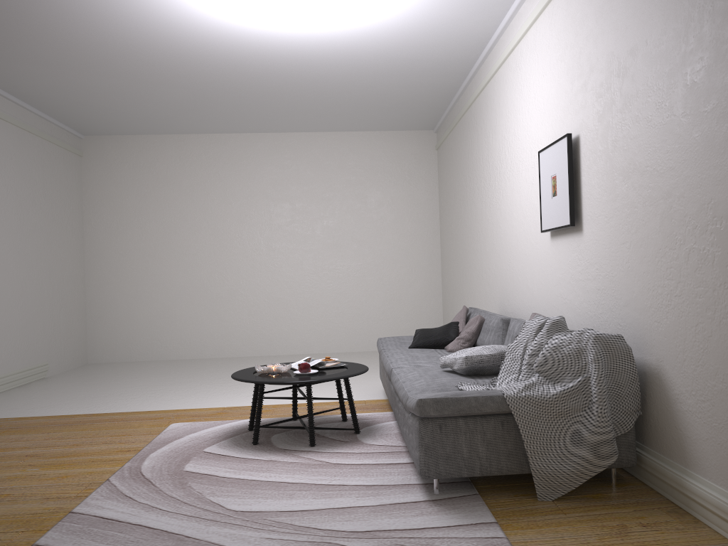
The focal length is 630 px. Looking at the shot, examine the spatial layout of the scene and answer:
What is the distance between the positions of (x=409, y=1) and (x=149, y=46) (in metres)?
2.43

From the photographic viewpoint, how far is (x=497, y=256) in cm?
597

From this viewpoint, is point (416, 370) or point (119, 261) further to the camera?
point (119, 261)

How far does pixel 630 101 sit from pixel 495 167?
2736 millimetres

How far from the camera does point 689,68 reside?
265cm

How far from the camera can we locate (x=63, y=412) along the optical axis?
17.9 feet

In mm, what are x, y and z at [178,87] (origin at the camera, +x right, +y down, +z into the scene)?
(-2292, -2024, 6857)

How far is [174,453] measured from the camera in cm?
393

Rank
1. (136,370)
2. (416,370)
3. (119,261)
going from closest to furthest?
(416,370) < (136,370) < (119,261)

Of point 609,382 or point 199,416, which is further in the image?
point 199,416

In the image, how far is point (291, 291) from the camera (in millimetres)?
9107

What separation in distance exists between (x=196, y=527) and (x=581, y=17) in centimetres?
346

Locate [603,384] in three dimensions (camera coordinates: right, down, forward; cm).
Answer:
(100, 52, 295)

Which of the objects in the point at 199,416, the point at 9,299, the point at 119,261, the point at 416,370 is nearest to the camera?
the point at 416,370

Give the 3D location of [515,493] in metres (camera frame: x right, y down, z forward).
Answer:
(0.61, 1.07, 3.05)

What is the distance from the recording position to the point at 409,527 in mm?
2662

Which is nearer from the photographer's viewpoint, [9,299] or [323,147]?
[9,299]

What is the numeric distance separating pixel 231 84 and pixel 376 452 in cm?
462

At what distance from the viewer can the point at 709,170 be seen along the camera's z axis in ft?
8.31

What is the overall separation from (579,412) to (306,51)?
4330 millimetres

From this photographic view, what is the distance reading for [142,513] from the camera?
2926 mm

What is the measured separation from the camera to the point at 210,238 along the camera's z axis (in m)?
9.02

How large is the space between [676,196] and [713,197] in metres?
0.28
